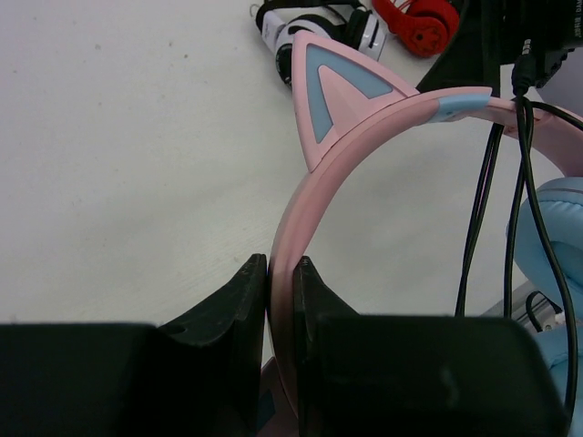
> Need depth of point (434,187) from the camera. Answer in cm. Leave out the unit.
50.5
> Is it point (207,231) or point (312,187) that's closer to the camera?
point (312,187)
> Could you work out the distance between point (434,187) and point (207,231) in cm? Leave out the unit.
32.0
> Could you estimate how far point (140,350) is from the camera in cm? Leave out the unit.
3.6
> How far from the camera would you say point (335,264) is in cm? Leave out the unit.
43.9
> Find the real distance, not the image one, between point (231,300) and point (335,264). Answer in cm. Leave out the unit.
35.3
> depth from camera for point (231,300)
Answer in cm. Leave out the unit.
9.4
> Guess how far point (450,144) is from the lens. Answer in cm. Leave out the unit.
53.4
